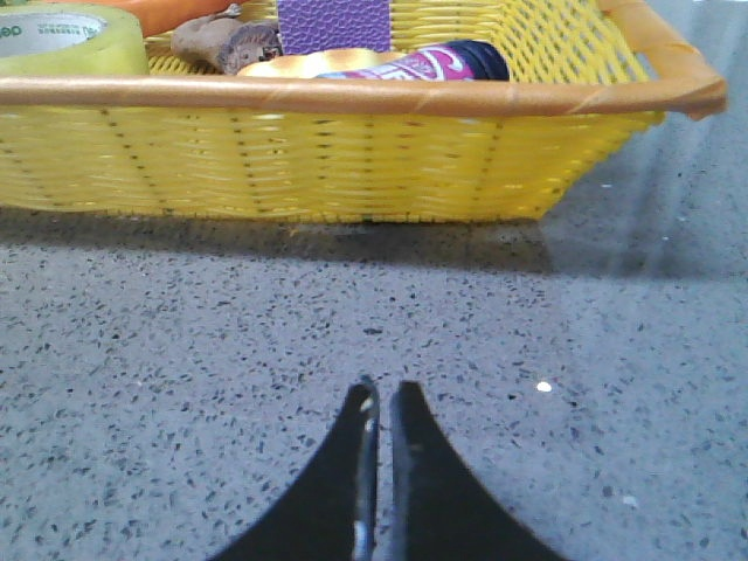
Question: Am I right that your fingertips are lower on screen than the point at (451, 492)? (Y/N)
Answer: N.

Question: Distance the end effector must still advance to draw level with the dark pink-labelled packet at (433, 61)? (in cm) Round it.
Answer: Around 15 cm.

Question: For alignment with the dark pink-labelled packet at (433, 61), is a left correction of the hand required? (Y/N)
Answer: N.

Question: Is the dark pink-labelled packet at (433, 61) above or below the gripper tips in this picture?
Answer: Above.

